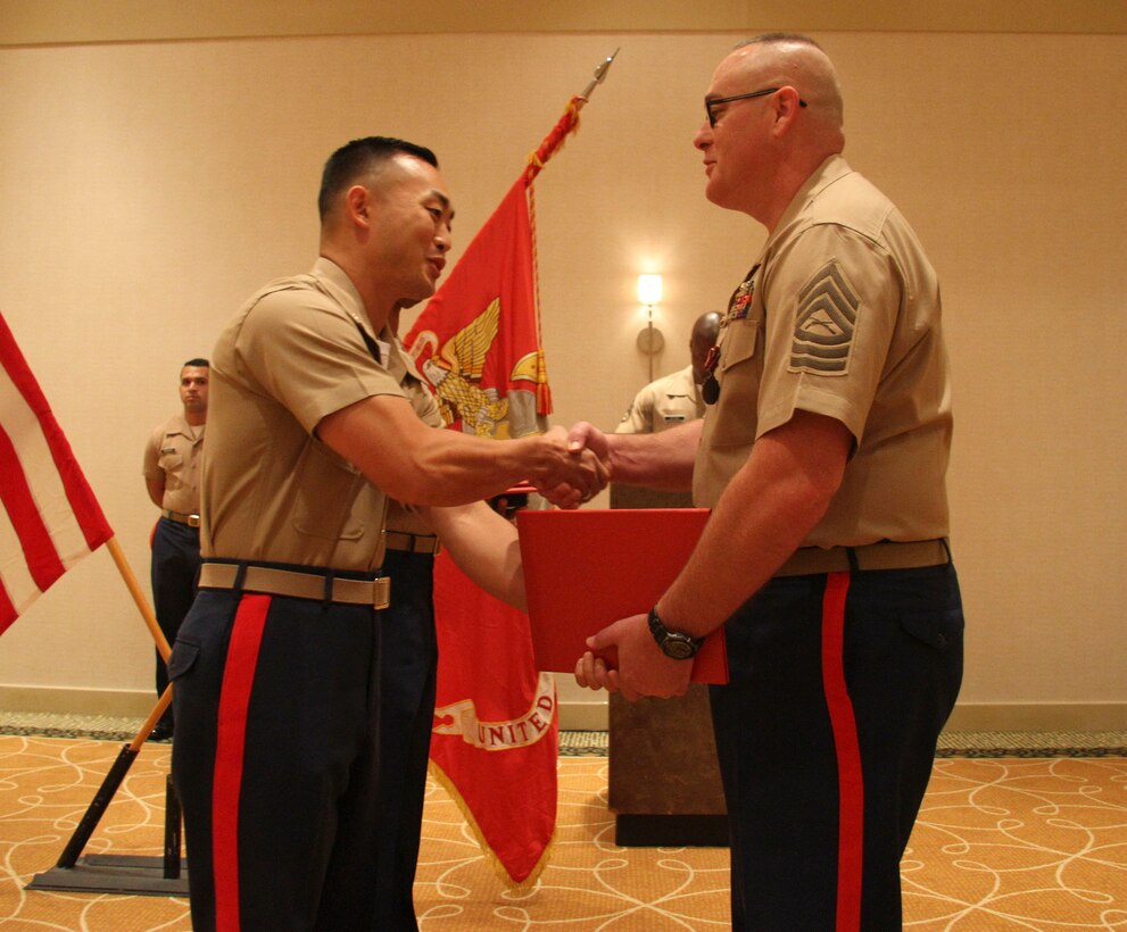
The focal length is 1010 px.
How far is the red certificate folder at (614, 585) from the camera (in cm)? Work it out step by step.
Edge pixels: (531, 636), (724, 636)
Real size ≈ 26.0 cm
Size in the image = 724 − 531 = 193 px
Distance = focal length × real size ÷ size in the image = 1010 × 26.0 ÷ 193 = 136.1 cm
